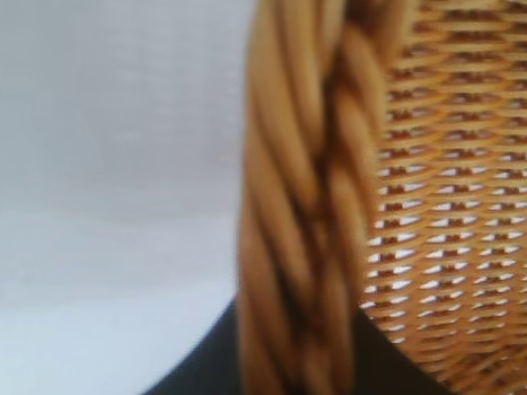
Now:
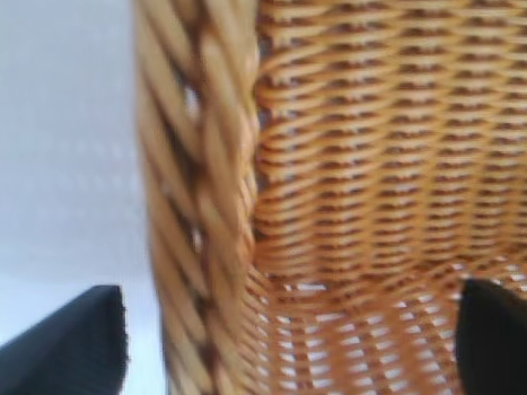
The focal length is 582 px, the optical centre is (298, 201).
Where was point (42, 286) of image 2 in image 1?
[64, 280]
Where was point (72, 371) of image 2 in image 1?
on the gripper
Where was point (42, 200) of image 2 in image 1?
[70, 204]
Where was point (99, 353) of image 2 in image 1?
on the gripper
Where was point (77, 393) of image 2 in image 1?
on the gripper
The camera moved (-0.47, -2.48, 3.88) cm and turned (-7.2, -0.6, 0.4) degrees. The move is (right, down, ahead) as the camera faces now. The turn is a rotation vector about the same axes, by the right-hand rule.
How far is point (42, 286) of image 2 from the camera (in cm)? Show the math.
Match in image 1: (64, 280)
Lens distortion: small
Corrected for the turn = (64, 280) rotated by (7.2, 0.6, -0.4) degrees = (73, 208)
Disparity in y = 208 − 286 = -78 px
Pixels from centre = 208 − 201 = 7 px
Depth = (focal length × move down − pixels from centre × move ahead) ÷ disparity = (582 × (-2.48) − 7 × 3.88) ÷ (-78) = (-1443.36 − 27.16) ÷ (-78) = -1470.52 ÷ (-78) = 18.9 cm
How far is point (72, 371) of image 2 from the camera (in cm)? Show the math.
Match in image 1: it moves with the camera, so can't triangulate
Estimated depth ≈ 9.9 cm
